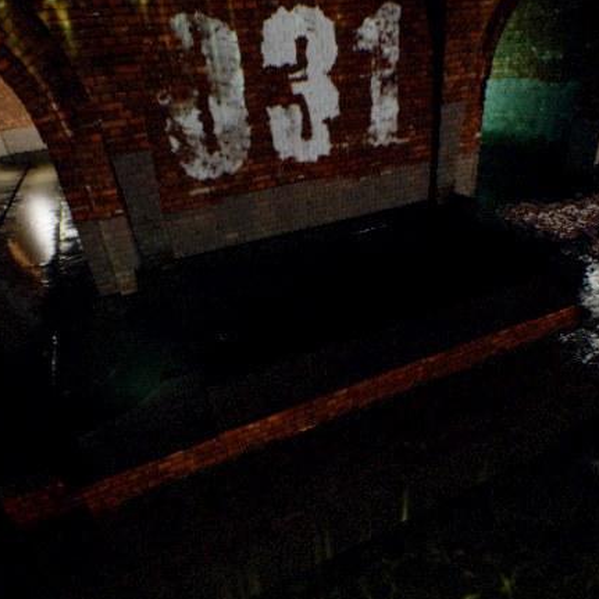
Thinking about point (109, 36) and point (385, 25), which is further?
point (385, 25)

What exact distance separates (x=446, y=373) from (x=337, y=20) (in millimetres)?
5199

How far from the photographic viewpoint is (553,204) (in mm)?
9804

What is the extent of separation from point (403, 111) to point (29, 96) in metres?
5.18

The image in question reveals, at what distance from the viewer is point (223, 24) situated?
5.67 meters

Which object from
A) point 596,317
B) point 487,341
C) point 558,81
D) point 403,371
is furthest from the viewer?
point 558,81

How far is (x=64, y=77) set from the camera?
5084 mm

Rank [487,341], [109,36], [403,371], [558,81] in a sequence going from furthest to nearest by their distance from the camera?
[558,81] > [487,341] > [403,371] > [109,36]

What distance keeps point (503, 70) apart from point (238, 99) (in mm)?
8901

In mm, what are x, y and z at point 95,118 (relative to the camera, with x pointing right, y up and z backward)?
(-2431, 2123, -5351)

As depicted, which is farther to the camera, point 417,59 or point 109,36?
point 417,59

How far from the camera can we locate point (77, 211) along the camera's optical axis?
582cm

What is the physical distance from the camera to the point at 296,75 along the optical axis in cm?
629

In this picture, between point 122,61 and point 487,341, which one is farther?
point 487,341

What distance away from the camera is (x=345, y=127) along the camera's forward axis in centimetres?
688

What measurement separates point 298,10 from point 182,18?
1.52 m

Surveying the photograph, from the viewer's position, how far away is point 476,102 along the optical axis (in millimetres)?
7576

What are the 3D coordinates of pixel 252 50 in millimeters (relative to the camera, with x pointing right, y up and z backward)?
(-622, 3204, -5929)

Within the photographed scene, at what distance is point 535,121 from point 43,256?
12168 mm

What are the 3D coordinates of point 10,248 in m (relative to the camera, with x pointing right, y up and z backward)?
(-6.97, 1.20, -10.67)

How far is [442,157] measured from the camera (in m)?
7.62

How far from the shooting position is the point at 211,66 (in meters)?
5.80

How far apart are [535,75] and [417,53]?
19.4 ft
